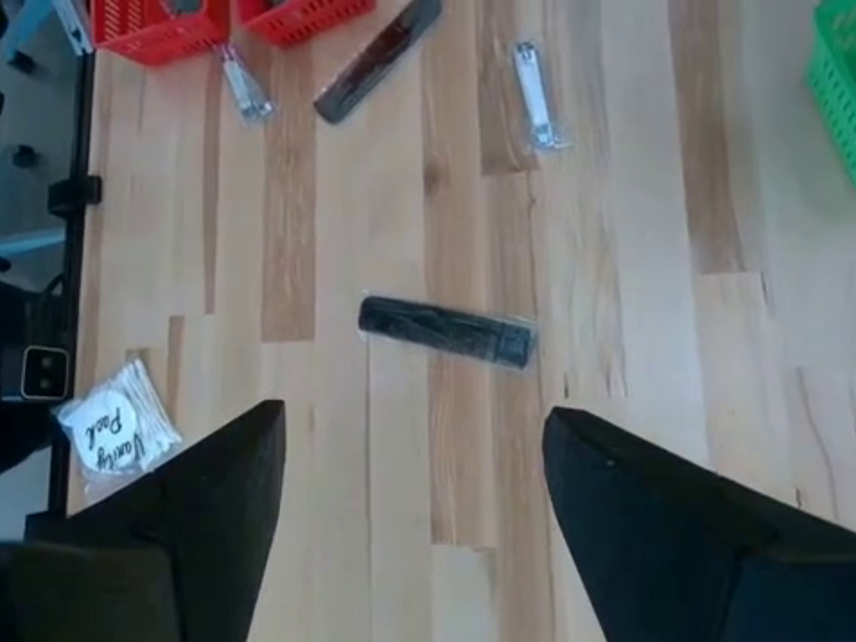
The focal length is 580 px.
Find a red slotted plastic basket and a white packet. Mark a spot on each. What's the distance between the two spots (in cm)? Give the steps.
Red slotted plastic basket: at (153, 36), depth ~ 48.3 cm
White packet: at (121, 433), depth ~ 46.0 cm
Gap in the image plane ~ 32.7 cm
Depth gap = 48.3 - 46.0 = 2.3 cm
Straight-line distance = sqrt(gap in the image plane**2 + depth gap**2) = sqrt(32.7**2 + 2.3**2) = 32.8 cm
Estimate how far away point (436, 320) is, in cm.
42.2
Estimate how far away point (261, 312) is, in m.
0.467
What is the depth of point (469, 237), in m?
0.423
